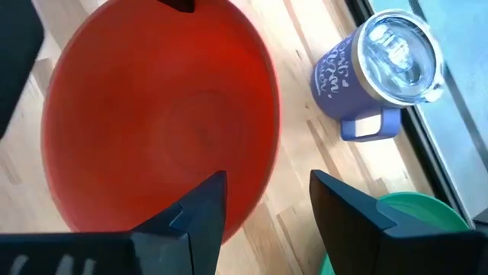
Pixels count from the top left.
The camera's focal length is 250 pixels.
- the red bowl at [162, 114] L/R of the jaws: Left
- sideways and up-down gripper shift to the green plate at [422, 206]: Right by 22 centimeters, then down by 14 centimeters
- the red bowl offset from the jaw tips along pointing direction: 8 centimeters
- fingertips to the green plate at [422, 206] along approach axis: 18 centimeters
